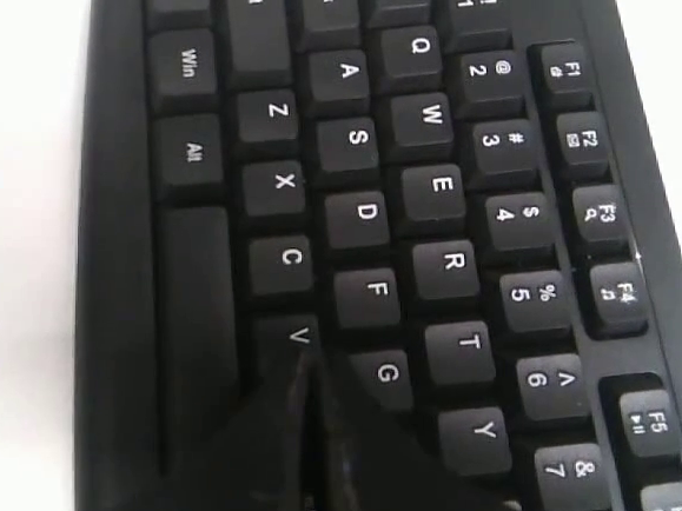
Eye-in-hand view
Need the left-right offset of the keyboard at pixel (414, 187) wrt the fingertips.
Options: 2.5 centimeters to the right | 2.5 centimeters to the left
2.5 centimeters to the right
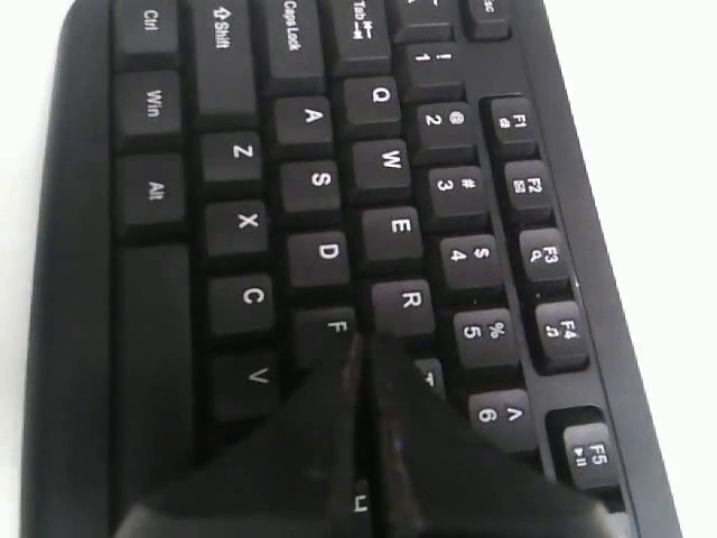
Need the left-right offset of the keyboard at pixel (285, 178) wrt the fingertips.
2.0 centimeters to the left.
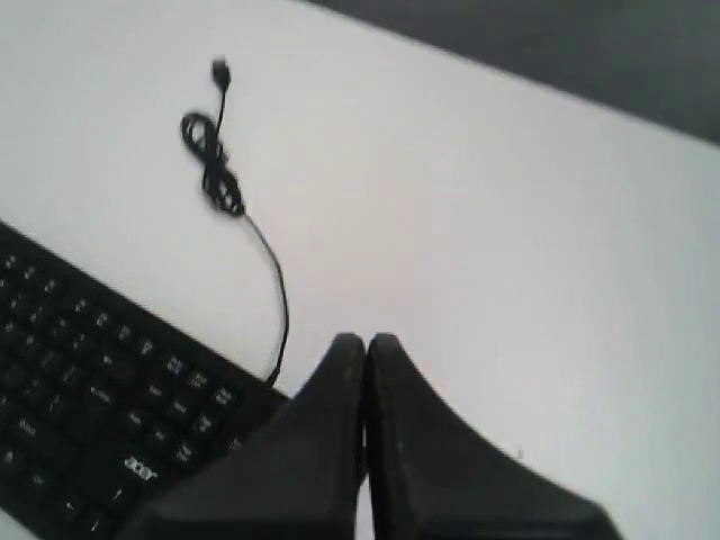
Need the left-right offset of the keyboard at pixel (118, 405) wrt the fingertips.
Options: 14.8 centimeters to the right | 14.8 centimeters to the left
14.8 centimeters to the left
